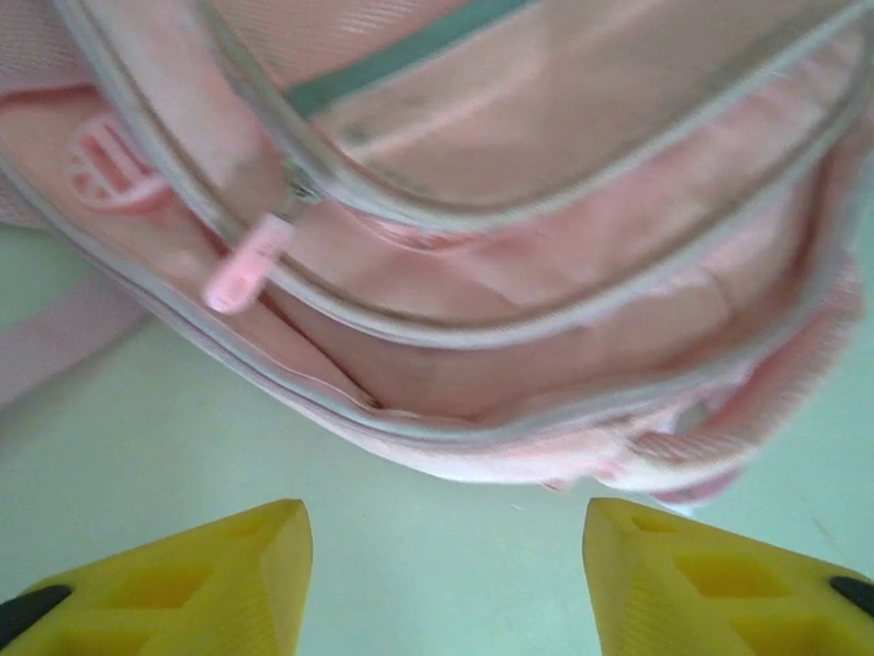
**Move the end effector until it points at the backpack at 519,274 — how far in each direction, sideways and vertical? I need it in m. Answer in a sentence.**
Adjust 0.020 metres to the right and 0.018 metres up.

**how much further does the gripper need to advance to be level with the backpack at 519,274
I need it in m. Tell me briefly.**
0.075 metres along the approach axis.

